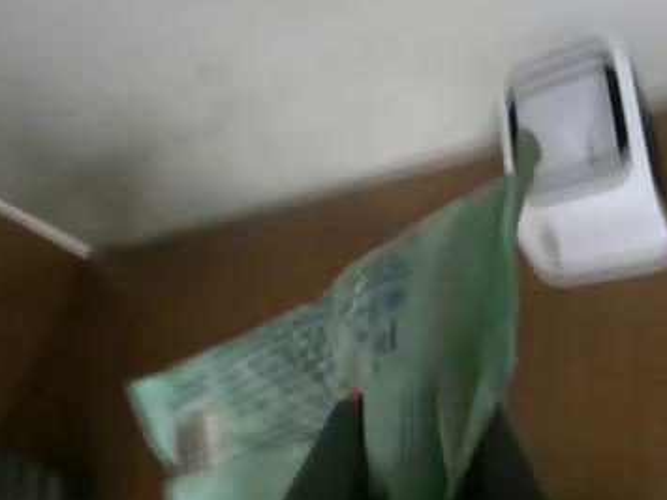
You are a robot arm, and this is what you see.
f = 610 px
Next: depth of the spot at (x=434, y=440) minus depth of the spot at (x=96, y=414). roughly -65.3 centimetres
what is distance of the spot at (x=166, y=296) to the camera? roughly 76.9 centimetres
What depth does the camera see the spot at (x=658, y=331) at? roughly 32.8 centimetres
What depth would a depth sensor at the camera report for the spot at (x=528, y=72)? roughly 38.2 centimetres
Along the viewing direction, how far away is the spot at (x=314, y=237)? roughly 61.6 centimetres
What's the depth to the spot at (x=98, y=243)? roughly 94.0 centimetres
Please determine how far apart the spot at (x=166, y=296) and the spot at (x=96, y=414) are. roughly 14.8 centimetres
